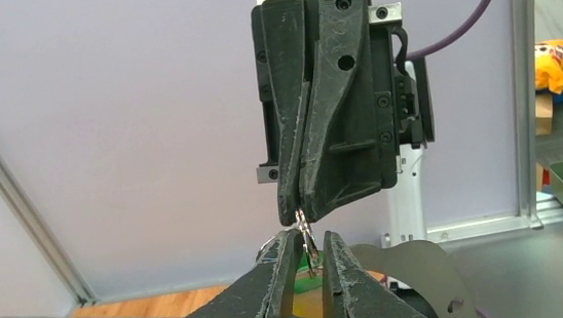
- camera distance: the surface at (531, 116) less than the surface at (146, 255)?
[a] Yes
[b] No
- a
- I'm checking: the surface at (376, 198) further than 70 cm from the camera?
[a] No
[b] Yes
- b
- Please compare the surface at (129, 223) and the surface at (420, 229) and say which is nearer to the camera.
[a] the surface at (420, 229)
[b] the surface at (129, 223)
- a
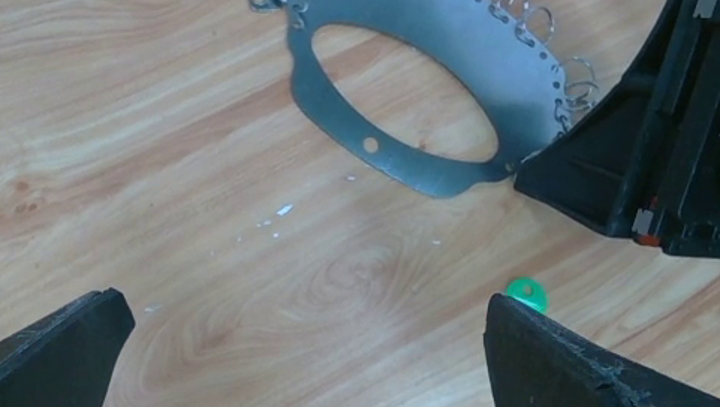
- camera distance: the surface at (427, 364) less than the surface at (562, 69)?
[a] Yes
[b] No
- a
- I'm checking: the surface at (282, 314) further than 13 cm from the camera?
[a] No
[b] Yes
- b
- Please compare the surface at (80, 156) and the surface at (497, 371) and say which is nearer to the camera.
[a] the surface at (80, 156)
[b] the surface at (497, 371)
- b
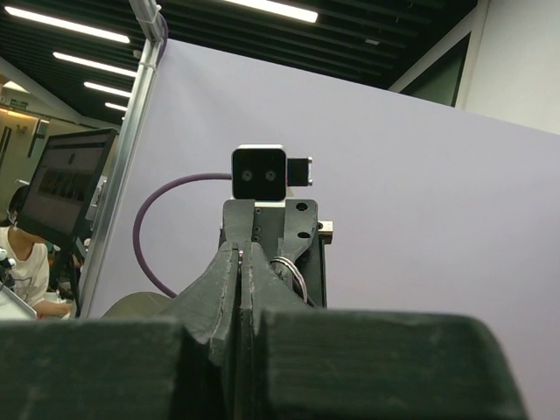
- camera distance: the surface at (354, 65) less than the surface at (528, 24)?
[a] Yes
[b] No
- b
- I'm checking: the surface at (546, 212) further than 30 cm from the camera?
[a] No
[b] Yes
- b
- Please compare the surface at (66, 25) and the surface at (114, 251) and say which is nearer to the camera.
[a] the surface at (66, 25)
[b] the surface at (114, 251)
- b
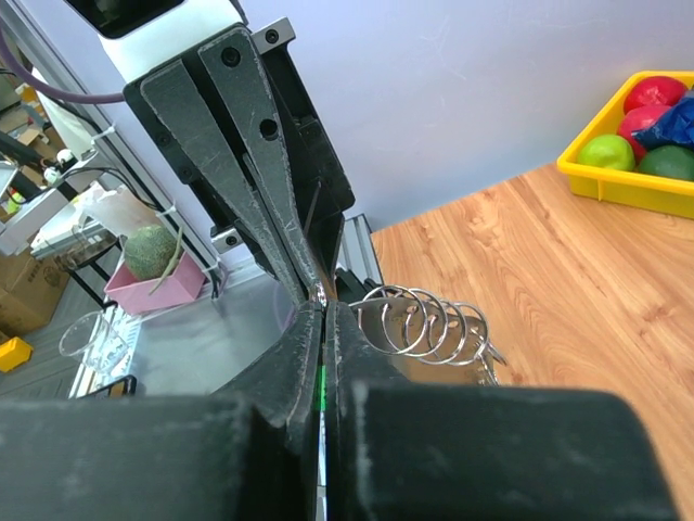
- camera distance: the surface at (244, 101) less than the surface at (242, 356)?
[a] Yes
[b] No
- a
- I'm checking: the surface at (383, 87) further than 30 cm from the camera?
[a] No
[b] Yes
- b
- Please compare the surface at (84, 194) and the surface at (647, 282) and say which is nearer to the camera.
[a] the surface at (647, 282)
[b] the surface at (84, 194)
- a
